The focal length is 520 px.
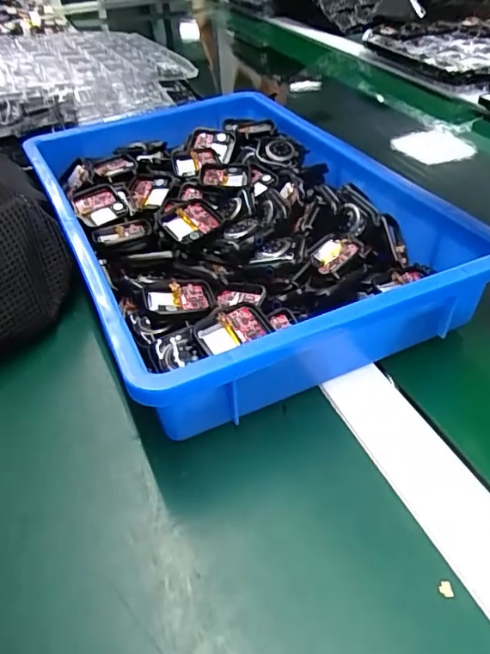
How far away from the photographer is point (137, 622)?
230 millimetres

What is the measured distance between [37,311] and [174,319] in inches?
4.78

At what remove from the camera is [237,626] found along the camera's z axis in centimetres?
22.9

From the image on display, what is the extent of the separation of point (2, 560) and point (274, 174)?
349 mm

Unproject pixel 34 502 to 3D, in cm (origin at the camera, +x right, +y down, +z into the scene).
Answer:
(-11.1, 9.3, 27.8)

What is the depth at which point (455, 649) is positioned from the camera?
0.21m

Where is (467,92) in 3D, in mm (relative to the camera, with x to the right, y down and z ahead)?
(322, -340, 754)

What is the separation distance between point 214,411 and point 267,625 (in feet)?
0.35

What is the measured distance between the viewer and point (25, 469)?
29.6 cm

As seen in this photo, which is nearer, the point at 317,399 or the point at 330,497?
the point at 330,497

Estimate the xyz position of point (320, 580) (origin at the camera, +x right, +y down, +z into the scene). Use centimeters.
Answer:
(3.5, 11.7, 24.1)

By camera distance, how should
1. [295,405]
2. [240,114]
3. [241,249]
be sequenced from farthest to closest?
[240,114] > [241,249] > [295,405]

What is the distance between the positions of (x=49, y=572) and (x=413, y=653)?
0.549 feet

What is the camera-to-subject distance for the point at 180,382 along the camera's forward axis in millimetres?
252

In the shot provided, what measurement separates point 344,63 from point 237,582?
43.91 inches

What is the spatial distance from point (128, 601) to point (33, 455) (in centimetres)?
10.8

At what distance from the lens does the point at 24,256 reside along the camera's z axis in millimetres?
369

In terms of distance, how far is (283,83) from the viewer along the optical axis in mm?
1304

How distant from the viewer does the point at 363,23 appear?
3.526 ft

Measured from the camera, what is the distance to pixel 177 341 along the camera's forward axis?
1.000 ft

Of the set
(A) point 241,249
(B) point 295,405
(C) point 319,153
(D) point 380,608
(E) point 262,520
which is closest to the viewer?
(D) point 380,608

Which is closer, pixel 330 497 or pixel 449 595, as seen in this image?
pixel 449 595

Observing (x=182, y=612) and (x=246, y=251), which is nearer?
(x=182, y=612)
